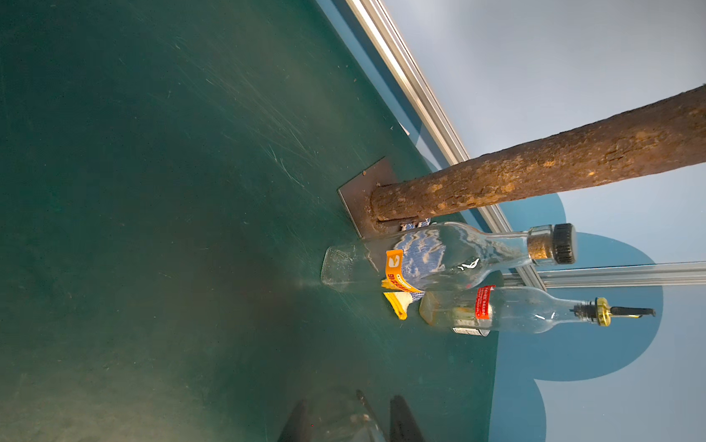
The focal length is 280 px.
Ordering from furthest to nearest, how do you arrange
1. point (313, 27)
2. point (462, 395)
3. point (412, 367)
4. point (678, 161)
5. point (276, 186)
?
point (462, 395)
point (412, 367)
point (313, 27)
point (276, 186)
point (678, 161)

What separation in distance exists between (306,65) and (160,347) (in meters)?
0.369

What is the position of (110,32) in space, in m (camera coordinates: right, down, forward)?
(-0.214, -0.154, 0.257)

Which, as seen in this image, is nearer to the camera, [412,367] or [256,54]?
[256,54]

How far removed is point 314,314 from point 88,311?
21.8 cm

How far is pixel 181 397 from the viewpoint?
0.242 meters

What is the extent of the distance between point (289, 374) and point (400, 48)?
0.451m

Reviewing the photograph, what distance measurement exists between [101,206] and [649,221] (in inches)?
33.94

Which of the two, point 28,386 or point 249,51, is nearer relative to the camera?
point 28,386

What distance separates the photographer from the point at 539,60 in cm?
43.7

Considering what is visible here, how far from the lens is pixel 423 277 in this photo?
267mm

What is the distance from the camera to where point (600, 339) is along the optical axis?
0.633 metres

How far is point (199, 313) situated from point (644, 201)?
0.760 metres

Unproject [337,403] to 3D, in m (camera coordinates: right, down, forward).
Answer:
(-0.021, 0.229, 0.357)

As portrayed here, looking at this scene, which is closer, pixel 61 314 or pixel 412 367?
pixel 61 314

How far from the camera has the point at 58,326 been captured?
0.199m

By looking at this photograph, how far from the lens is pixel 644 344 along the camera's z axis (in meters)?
0.583

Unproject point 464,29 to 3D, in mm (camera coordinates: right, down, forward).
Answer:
(163, -260, 439)

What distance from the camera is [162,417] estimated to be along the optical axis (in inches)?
9.06

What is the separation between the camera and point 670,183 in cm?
50.3

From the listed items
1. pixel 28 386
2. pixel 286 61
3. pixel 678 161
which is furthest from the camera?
pixel 286 61

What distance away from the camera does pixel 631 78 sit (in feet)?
1.375

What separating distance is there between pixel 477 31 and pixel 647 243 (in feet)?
1.854
